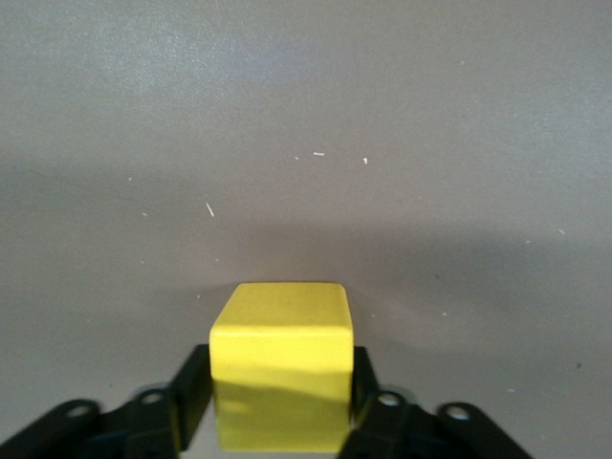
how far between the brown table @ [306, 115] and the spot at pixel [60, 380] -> Around 18.0 cm
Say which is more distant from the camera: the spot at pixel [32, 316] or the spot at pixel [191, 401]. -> The spot at pixel [32, 316]
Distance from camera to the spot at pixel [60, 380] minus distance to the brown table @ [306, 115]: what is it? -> Around 2.8 cm
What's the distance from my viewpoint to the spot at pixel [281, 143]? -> Around 16.1 cm
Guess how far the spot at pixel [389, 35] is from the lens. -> Around 15.2 cm
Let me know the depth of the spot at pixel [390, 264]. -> Around 17.1 cm
